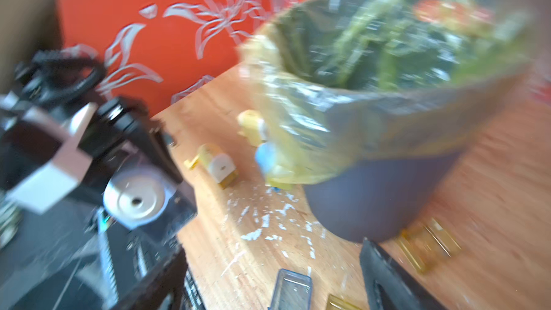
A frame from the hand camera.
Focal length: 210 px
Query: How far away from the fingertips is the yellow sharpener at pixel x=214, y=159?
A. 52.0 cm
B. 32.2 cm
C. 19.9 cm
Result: B
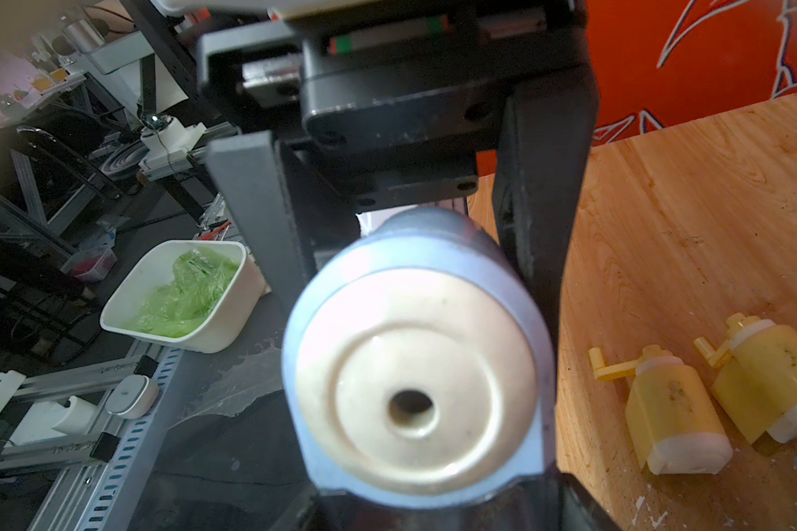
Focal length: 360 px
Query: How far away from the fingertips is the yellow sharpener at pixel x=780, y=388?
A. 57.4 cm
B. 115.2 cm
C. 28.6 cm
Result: C
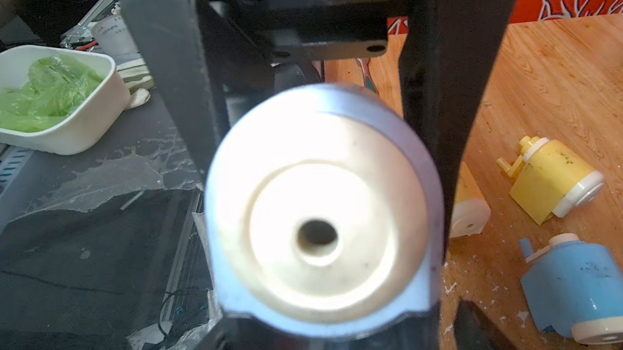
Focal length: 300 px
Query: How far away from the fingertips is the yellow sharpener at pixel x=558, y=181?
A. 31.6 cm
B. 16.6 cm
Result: A
